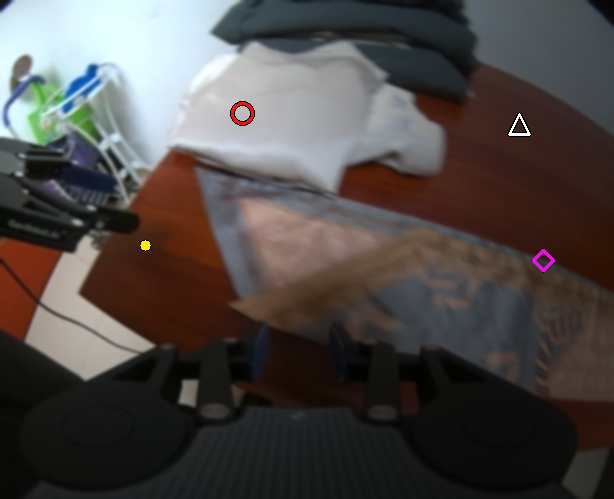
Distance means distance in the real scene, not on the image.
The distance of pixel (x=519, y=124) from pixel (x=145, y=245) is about 57.4 centimeters.
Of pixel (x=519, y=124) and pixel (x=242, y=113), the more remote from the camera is pixel (x=519, y=124).
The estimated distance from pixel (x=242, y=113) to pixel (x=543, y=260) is 35.9 centimeters.
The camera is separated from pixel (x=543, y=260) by 22.9 centimeters.
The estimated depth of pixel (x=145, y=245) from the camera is 28.1 centimeters.
